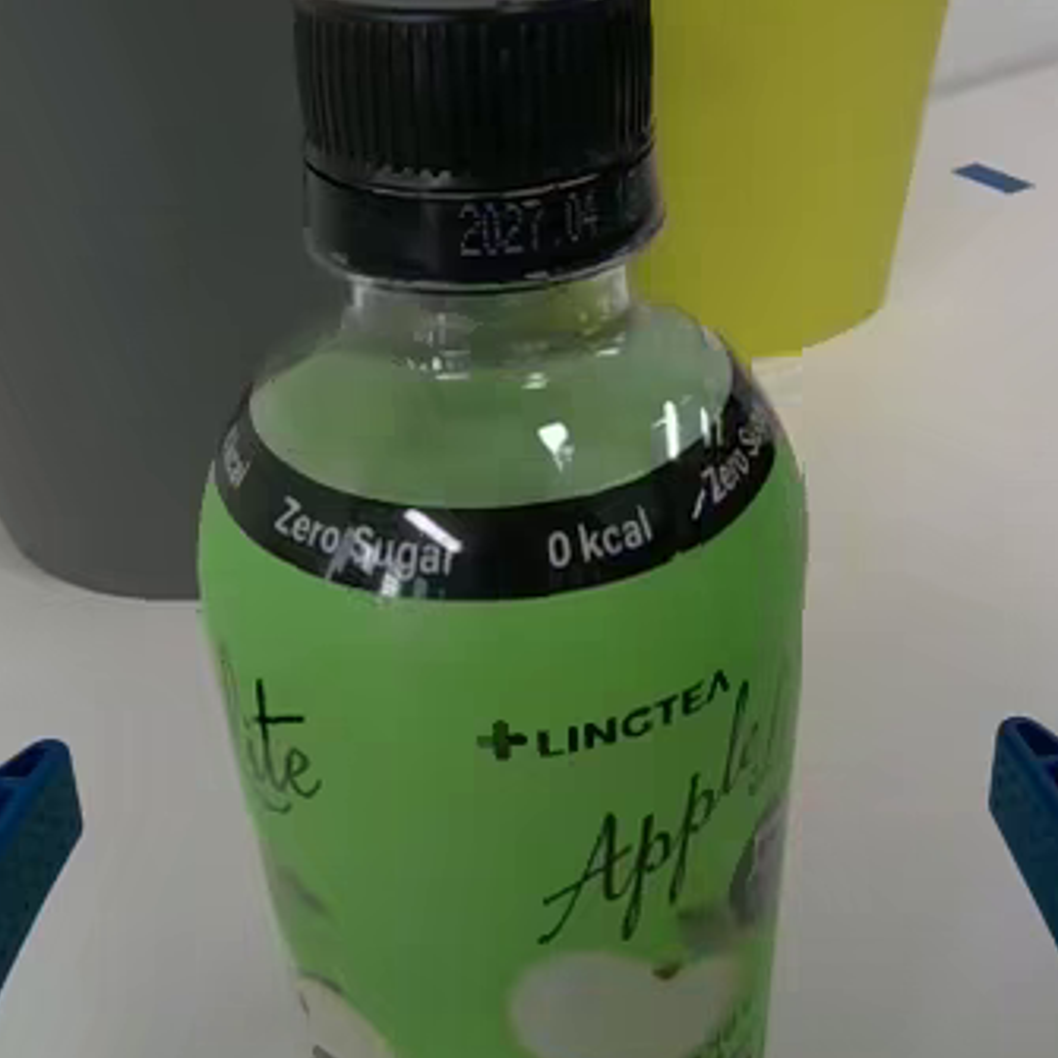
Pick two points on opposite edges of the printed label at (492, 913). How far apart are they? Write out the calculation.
True size ≈ 5.6 cm
Edge pixels: (281, 928), (779, 893)
Size in pixels = sqrt((779 - 281)^2 + (928 - 893)^2) = 499 px
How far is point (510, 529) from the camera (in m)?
0.103
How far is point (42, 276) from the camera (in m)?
0.296
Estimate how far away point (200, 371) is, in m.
0.312
